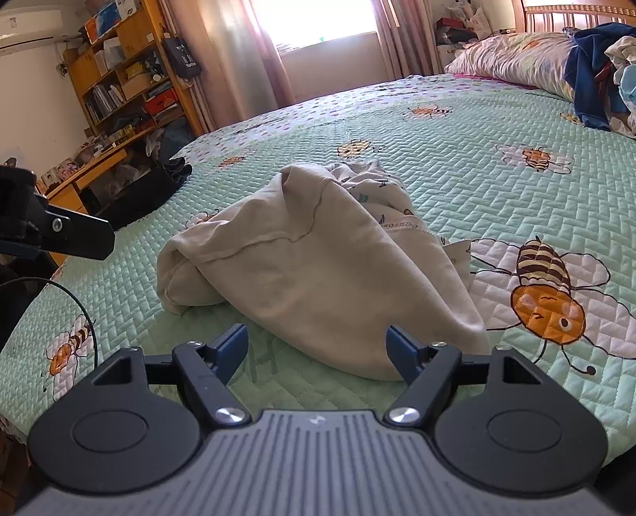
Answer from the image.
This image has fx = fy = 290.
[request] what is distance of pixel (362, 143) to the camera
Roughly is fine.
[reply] Around 60 cm.
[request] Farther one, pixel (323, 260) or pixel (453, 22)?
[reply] Probably pixel (453, 22).
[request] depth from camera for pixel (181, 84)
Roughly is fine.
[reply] I'd estimate 186 cm.
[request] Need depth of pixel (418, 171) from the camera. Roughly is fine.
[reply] It's about 43 cm away.
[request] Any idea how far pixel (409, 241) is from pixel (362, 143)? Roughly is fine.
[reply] About 46 cm.
